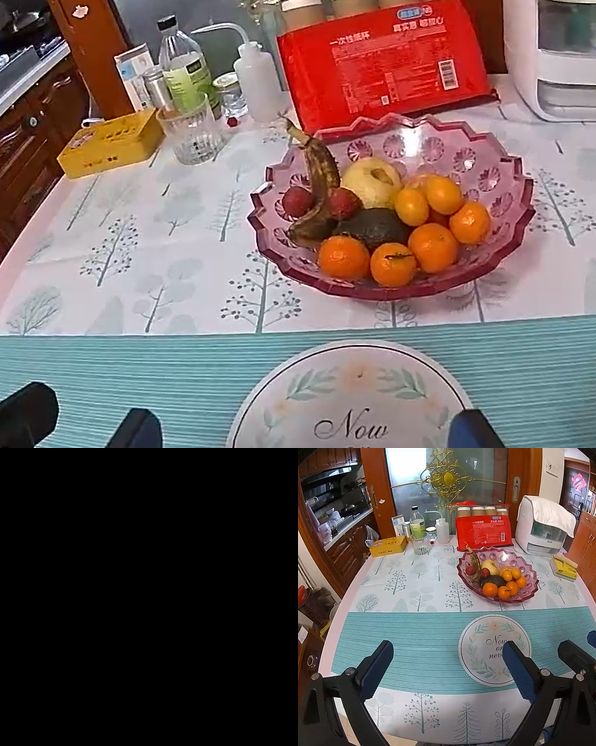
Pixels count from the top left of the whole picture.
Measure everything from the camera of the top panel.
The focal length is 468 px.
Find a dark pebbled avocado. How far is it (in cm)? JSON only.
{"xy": [368, 225], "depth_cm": 43.0}
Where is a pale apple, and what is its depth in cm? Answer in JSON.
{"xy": [376, 180], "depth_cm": 46.2}
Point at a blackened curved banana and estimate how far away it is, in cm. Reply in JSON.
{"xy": [322, 190], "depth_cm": 48.5}
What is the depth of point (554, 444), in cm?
31.2
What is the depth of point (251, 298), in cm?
48.0
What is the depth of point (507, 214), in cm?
40.9
